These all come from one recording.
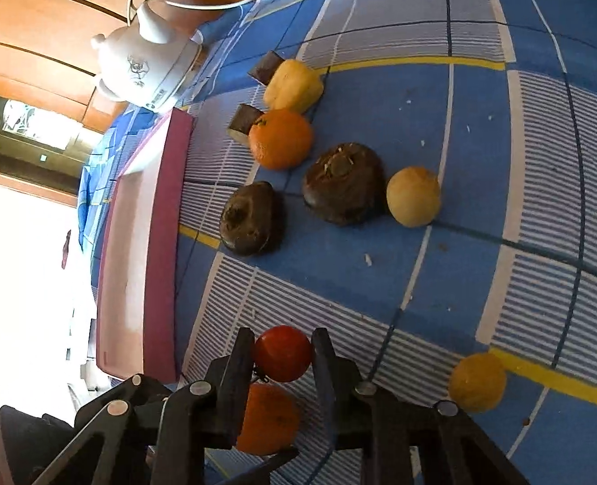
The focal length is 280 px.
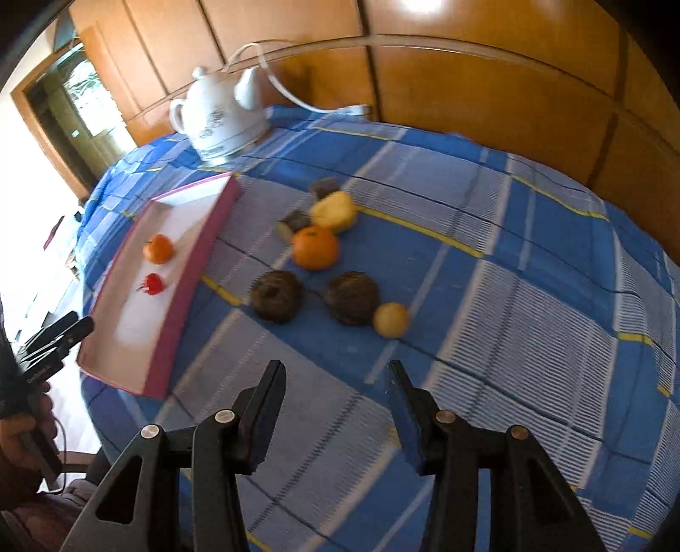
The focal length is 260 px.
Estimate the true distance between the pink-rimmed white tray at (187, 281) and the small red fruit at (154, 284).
Roughly 2.3 in.
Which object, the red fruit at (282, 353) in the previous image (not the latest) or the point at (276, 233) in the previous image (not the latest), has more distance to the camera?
Farther: the point at (276, 233) in the previous image (not the latest)
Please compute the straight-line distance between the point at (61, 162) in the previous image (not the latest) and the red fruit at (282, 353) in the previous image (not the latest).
I get 188.6 in.
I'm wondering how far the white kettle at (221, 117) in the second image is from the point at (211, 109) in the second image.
Somewhere around 1.0 in.
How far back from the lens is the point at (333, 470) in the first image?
Approximately 4.1 in.
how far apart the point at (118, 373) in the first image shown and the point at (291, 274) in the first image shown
~10.1 in
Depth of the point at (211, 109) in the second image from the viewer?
It's about 12.5 in away.
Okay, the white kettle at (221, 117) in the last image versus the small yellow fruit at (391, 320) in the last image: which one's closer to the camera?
Looks like the small yellow fruit.
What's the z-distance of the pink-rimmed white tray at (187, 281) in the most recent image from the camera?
It's roughly 9.4 in from the lens.
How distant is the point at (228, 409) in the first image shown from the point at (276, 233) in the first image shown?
They're about 4.8 in apart.
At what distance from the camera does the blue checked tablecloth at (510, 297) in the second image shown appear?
Close to 7.5 in.
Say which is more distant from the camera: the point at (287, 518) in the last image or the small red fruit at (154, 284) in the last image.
The small red fruit at (154, 284) in the last image is the farther one.
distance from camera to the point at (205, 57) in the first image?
Looks like 14.3 in.
